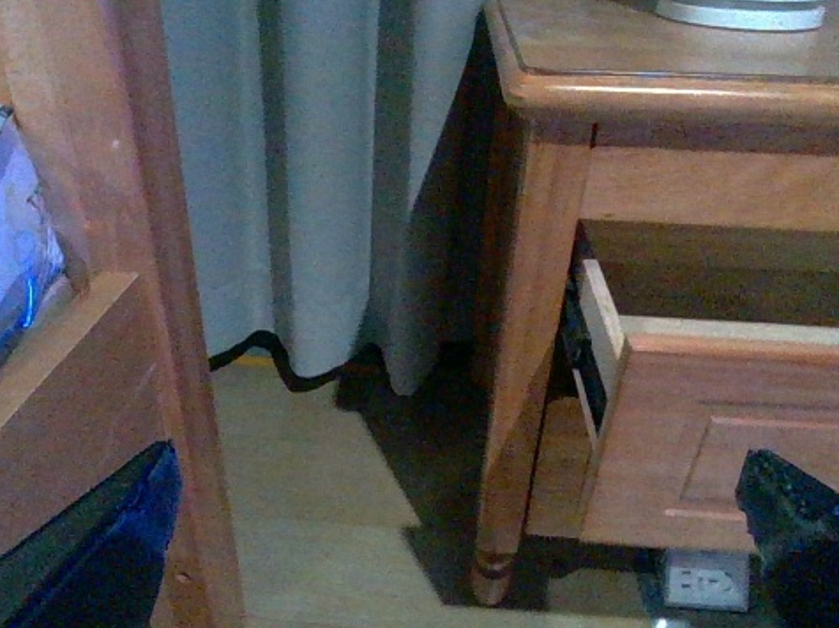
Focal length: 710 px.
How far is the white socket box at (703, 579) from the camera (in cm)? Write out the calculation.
Physical size ≈ 8.2 cm
Endpoints: (662, 578), (749, 582)
Apparent size = √((749 − 662)² + (582 − 578)²) = 87 px
Depth = focal length × physical size ÷ apparent size = 710 × 8.2 ÷ 87 = 66.9 cm
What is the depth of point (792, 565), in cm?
8.9
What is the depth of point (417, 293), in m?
0.82
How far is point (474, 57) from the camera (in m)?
0.69
